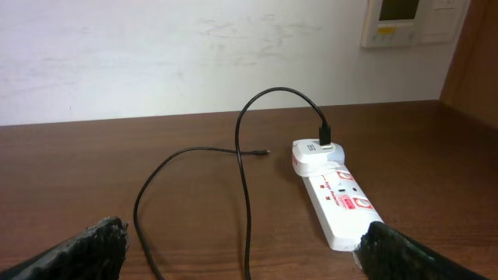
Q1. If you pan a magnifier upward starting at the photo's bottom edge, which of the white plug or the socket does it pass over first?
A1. the socket

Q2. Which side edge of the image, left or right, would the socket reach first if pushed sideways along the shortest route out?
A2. right

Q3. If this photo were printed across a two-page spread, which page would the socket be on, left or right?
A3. right

